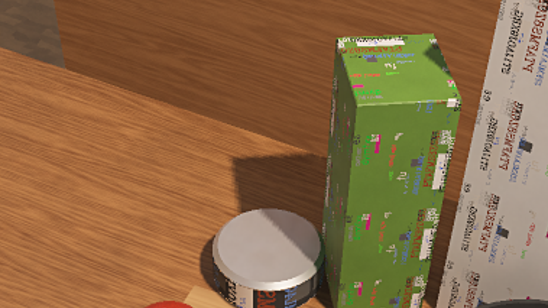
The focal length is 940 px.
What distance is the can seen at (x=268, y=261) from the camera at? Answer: That's 70.4 centimeters.
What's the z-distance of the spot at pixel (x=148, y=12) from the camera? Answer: It's about 112.5 centimeters away.
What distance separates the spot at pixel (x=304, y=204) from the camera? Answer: Maybe 80.1 centimeters.
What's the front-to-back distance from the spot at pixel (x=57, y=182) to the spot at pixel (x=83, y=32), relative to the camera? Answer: The spot at pixel (x=83, y=32) is farther by 37.9 centimeters.
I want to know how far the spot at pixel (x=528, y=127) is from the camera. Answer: It's 56.8 centimeters away.
